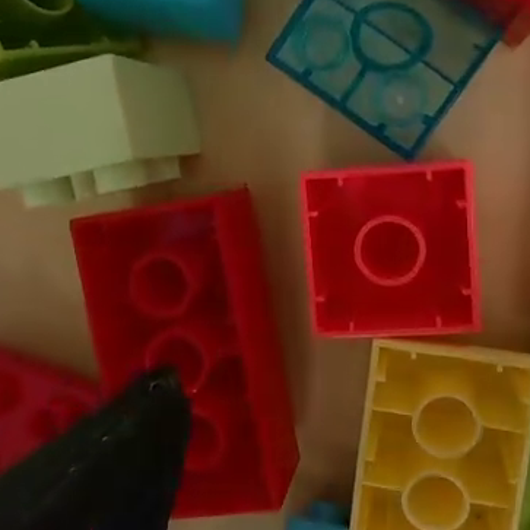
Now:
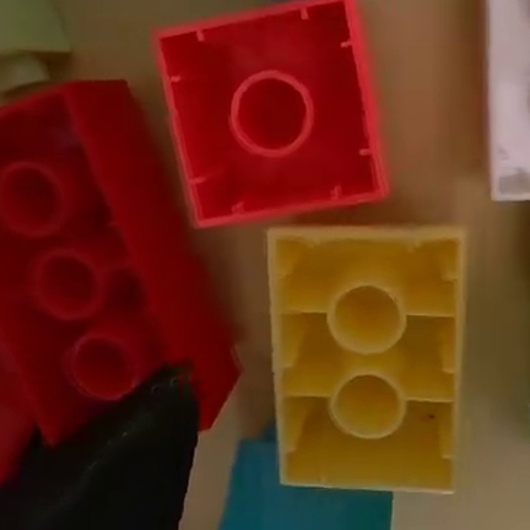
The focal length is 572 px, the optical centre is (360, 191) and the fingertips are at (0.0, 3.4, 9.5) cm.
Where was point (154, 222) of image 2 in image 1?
[258, 317]
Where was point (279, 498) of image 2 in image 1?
out of view
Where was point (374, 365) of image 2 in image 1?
[444, 468]
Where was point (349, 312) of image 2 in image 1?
[430, 418]
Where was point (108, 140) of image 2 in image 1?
[237, 245]
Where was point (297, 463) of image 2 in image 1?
out of view
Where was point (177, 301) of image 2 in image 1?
[267, 389]
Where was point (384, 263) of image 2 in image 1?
[467, 380]
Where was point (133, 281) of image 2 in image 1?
[233, 366]
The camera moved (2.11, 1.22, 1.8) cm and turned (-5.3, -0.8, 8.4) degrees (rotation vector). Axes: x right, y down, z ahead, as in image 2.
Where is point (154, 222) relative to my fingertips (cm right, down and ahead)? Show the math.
Match in image 1: (258, 317)
Lens distortion: small
Without the rotation = (258, 317) rotated by (5.3, 0.8, -8.4) degrees = (283, 275)
Disparity in x = 283 - 154 = 129 px
Pixels from centre = 283 - 360 = -77 px
Depth = (focal length * move right - pixels from centre * move ahead) / disparity = (572 * 2.11 - (-77) * 1.8) / 129 = (1206.92 - (-138.6)) / 129 = 1345.52 / 129 = 10.4 cm
Right of the camera = (x - centre x) * depth / focal length = (154 - 360) * 10.4 / 572 = -3.7 cm
Down from the camera = (y - centre y) * depth / focal length = (222 - 191) * 10.4 / 572 = 0.6 cm
From the fingertips = (right, down, depth) - fingertips = (-3.7, 0.6, 10.4) - (0.0, 3.4, 9.5) = (-3.7, -2.8, 0.9) cm
Between the fingers? no
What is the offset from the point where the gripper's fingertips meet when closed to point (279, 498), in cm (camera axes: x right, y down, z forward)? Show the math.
Match in image 1: out of view, so can't triangulate
Depth ~ 10.7 cm
Right of the camera = (x - centre x) * depth / focal length = (279 - 360) * 10.7 / 572 = -1.5 cm
Down from the camera = (y - centre y) * depth / focal length = (498 - 191) * 10.7 / 572 = 5.7 cm
From the fingertips = (right, down, depth) - fingertips = (-1.5, 5.7, 10.7) - (0.0, 3.4, 9.5) = (-1.5, 2.3, 1.2) cm
Between the fingers? no
